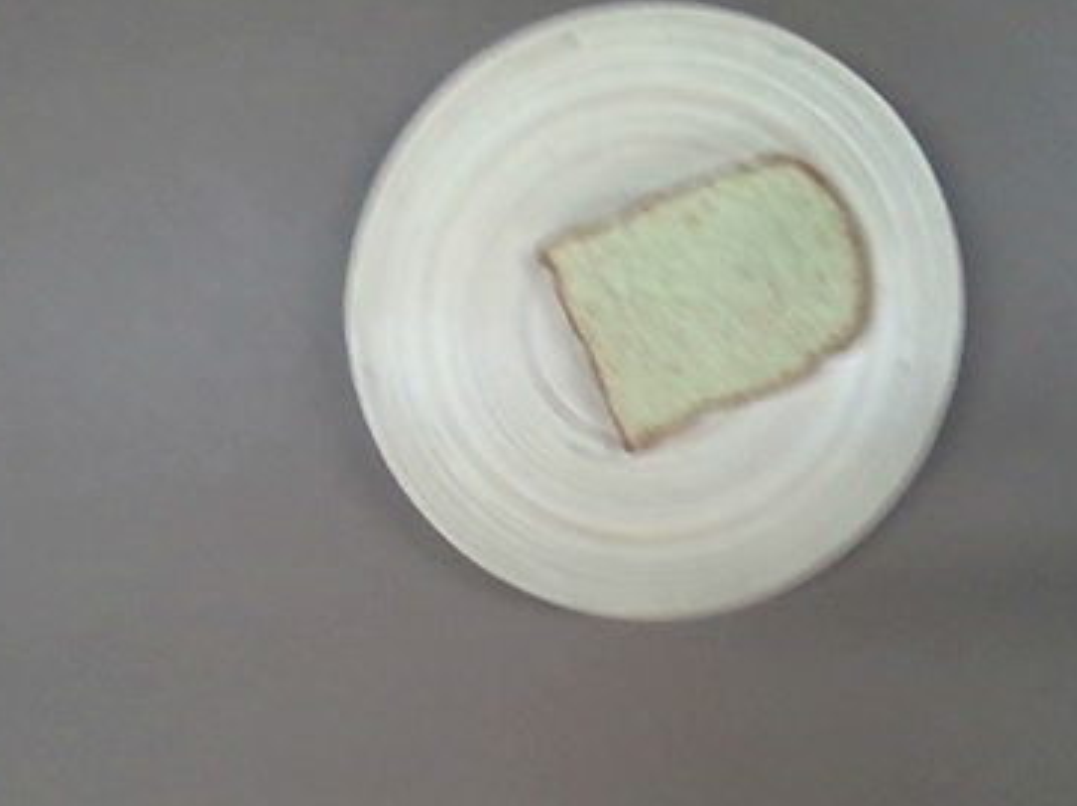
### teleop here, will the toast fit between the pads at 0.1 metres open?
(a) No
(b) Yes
a

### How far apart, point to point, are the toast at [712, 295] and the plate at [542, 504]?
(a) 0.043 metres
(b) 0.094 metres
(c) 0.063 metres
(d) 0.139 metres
d

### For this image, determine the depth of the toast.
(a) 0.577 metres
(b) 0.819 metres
a

